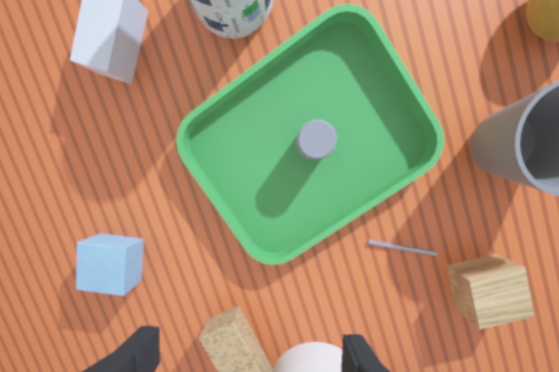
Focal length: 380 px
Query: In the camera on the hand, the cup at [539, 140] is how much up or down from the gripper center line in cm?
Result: up 9.9
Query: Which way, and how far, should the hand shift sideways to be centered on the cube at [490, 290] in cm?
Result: right 18.1
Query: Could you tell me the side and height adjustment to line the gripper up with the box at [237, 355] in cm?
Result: left 2.3 and down 8.3
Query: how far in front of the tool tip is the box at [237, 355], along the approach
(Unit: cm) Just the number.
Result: 15.0
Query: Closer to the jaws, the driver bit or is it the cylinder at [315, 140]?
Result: cylinder
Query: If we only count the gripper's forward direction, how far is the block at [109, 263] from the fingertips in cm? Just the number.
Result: 14.9
